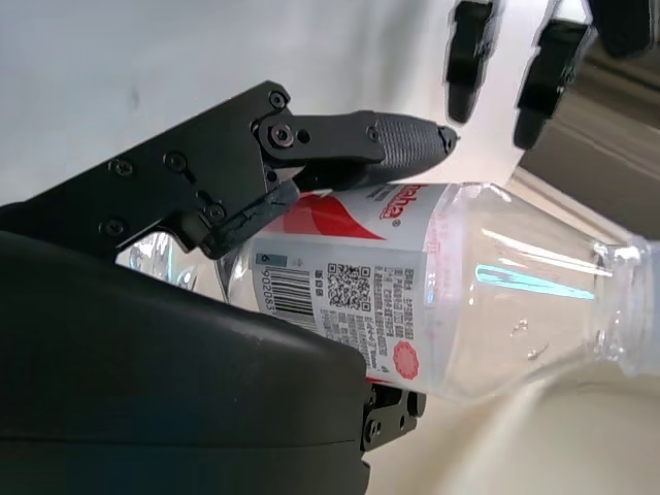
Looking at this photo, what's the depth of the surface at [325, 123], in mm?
About 91 mm from the camera.
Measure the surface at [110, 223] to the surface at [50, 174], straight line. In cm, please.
Just about 10.4 cm.
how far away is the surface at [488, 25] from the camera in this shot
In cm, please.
Around 26.5 cm.
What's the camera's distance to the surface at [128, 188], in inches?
Roughly 2.8 in.
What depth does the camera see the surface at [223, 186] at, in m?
Around 0.079 m.
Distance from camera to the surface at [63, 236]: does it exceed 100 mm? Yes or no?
No
